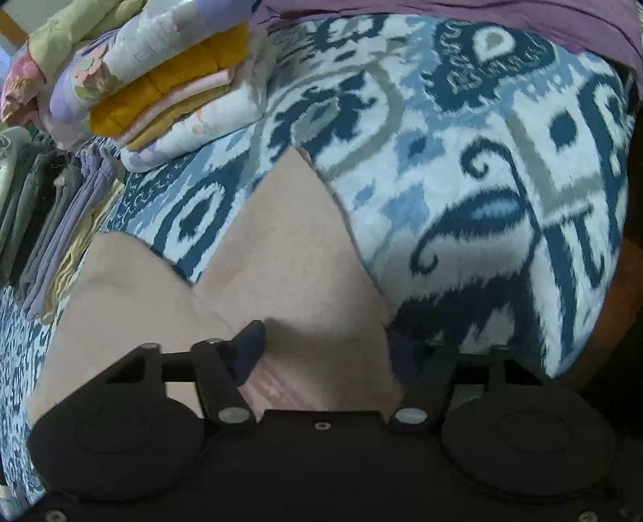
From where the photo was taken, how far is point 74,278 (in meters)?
0.323

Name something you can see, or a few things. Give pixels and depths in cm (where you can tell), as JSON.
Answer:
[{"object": "purple cloth", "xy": [492, 9]}, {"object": "beige-pink knit garment", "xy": [289, 257], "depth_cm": 17.1}, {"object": "blue-and-white quilt", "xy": [482, 192], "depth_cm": 16.2}]

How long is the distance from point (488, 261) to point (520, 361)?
8.1 centimetres

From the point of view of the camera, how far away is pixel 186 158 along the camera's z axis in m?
0.305

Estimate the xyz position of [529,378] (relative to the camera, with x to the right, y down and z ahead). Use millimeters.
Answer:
(61, 35, 69)

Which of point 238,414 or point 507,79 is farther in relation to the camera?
point 507,79

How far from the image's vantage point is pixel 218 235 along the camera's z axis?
0.749ft

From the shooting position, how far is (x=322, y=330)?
15.2 centimetres

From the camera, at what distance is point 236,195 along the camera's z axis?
23.7 centimetres

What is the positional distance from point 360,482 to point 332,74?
318 millimetres

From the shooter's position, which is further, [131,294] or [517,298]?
[131,294]

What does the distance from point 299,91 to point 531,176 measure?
0.741 ft

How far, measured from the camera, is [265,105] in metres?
0.280

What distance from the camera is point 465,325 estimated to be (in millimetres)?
139

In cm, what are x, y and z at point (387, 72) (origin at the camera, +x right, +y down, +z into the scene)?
(6.0, -17.5, 23.7)

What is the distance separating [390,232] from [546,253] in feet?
0.315

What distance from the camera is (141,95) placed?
0.216 metres

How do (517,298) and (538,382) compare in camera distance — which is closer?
(538,382)
